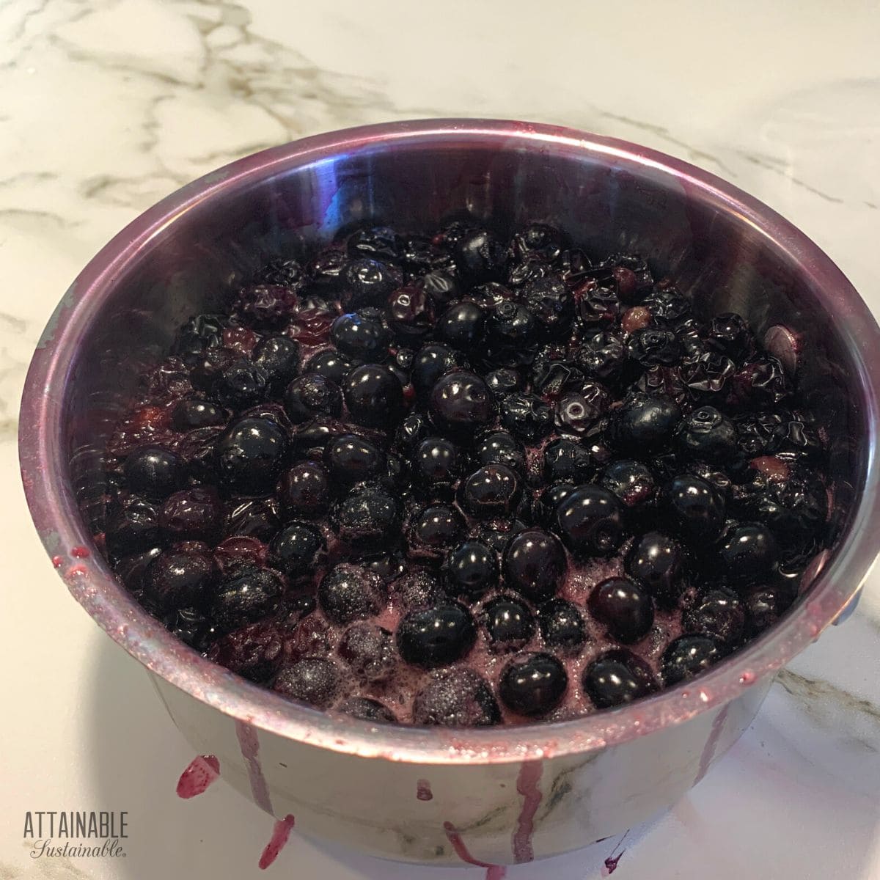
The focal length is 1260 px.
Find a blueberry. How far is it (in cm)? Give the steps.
Pixel: (456, 700)
Opposite edges: (413, 700), (496, 701)
Size in pixels = sqrt((496 - 413)^2 + (701 - 700)^2) = 83 px
Real size ≈ 1.6 cm
Distance from the camera = focal length * real size / size in pixels = 1260 * 1.6 / 83 = 24.3 cm
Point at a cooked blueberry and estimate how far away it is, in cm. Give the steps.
Pixel: (435, 634)
Opposite edges: (397, 646), (474, 624)
Size in pixels = sqrt((474 - 397)^2 + (646 - 624)^2) = 80 px
Real size ≈ 1.6 cm
Distance from the camera = focal length * real size / size in pixels = 1260 * 1.6 / 80 = 25.2 cm
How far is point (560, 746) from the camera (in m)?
0.20
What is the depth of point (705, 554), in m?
0.27
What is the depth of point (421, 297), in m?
0.31
